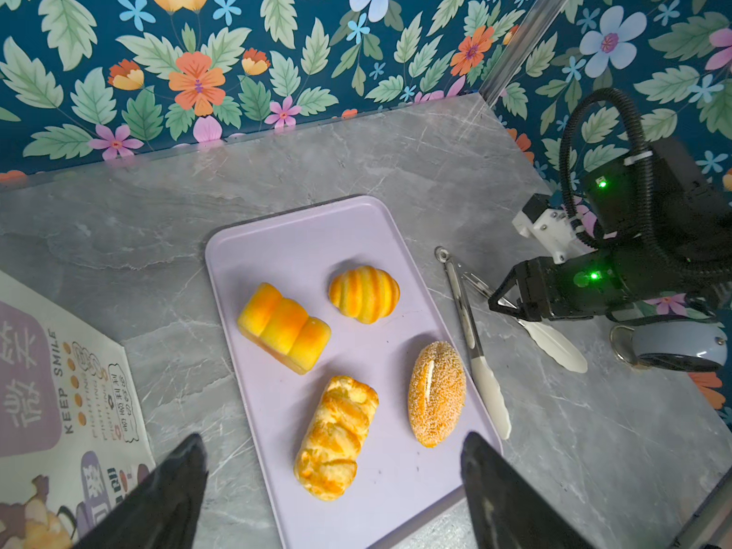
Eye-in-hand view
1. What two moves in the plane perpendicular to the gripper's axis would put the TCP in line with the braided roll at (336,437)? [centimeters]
Left: 0.3cm, down: 19.0cm
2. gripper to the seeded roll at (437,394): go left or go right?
Right
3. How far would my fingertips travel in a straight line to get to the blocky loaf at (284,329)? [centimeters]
Approx. 22.5cm
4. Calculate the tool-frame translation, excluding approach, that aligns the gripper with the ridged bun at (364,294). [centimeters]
Right: 3.0cm, down: 10.9cm
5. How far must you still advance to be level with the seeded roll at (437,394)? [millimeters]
Approx. 191mm
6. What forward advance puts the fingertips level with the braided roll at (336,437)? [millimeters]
Approx. 145mm
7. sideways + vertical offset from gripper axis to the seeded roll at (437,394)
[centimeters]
Right: 10.9cm, down: 18.4cm
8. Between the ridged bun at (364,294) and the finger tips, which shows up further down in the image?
The finger tips
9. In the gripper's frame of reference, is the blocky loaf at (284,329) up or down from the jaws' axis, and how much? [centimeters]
Down: 10.2cm
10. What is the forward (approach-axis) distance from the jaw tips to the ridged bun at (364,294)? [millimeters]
Approx. 269mm
